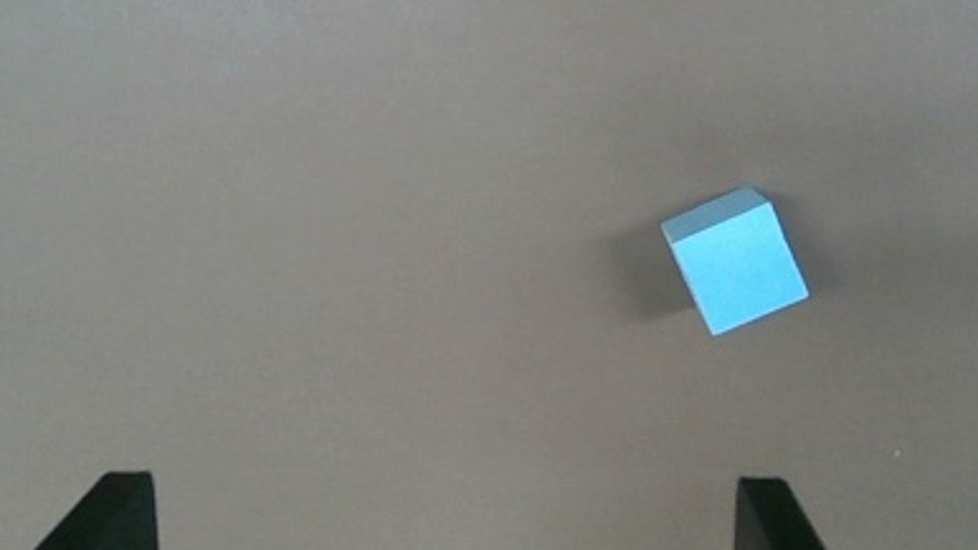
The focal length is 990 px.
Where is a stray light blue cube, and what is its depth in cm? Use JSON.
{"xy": [738, 259], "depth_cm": 55.7}
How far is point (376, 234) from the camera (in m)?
0.628
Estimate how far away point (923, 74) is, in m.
0.598
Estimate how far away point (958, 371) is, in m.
0.622
